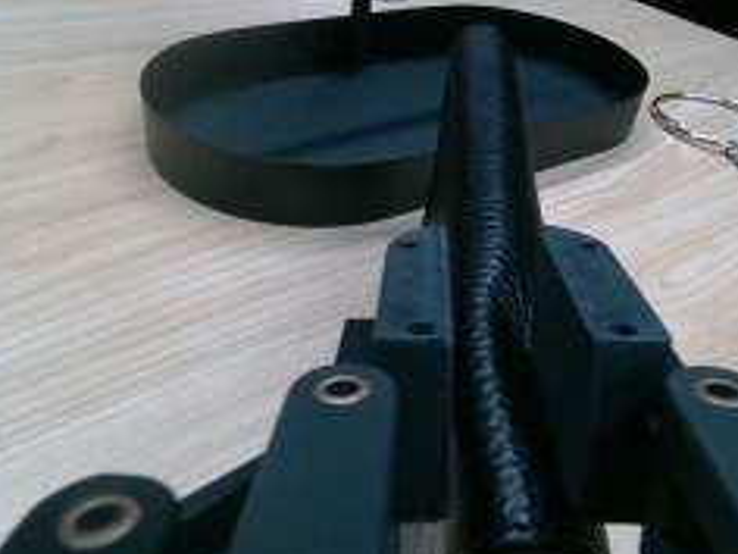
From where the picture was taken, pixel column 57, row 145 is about 32cm away.
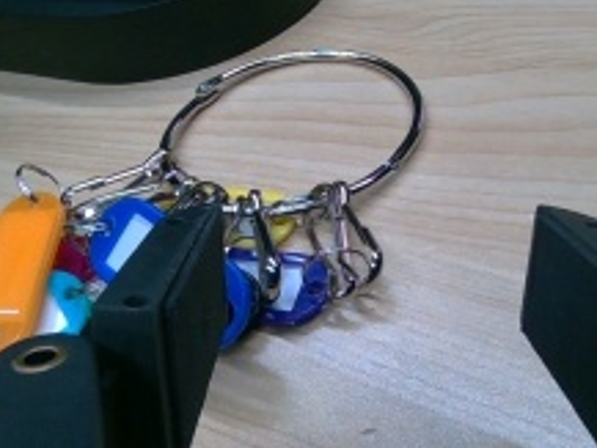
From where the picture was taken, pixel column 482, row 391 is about 13cm away.
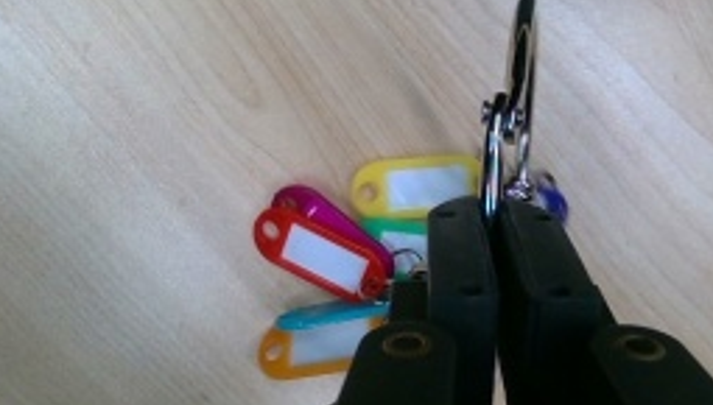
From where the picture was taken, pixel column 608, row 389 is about 6cm away.
